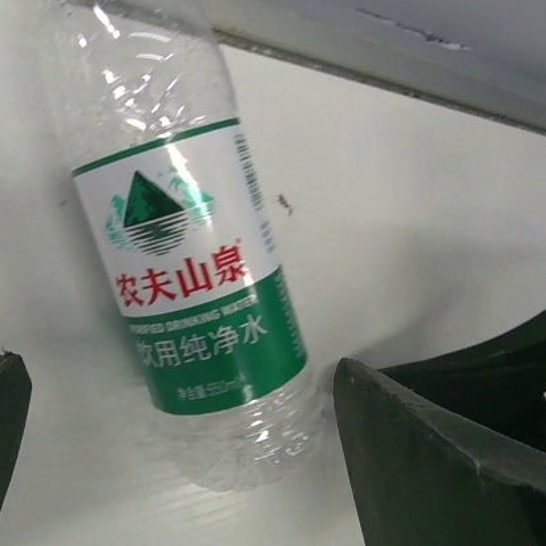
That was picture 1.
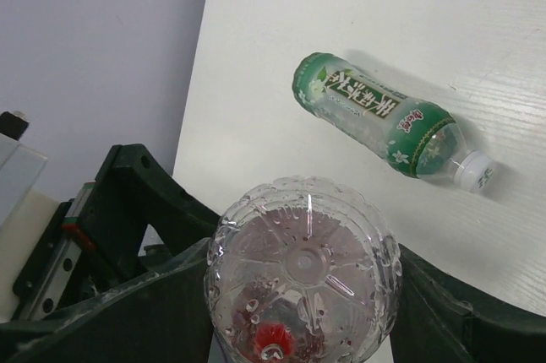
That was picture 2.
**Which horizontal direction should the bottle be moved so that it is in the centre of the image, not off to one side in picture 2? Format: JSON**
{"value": "left"}

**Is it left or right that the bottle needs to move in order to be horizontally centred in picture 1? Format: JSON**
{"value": "right"}

